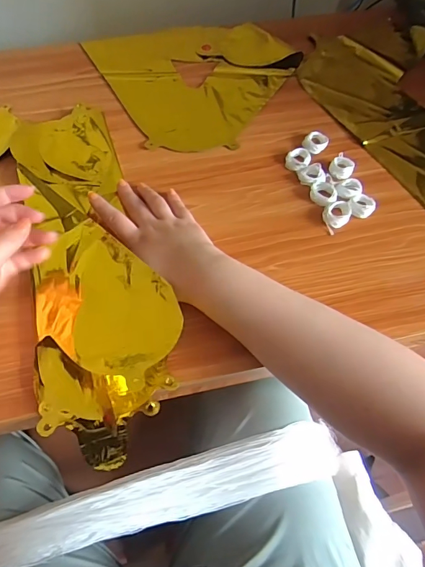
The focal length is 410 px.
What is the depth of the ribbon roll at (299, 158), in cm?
51.0
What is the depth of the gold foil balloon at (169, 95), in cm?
59.6
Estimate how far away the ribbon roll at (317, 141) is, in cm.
52.4
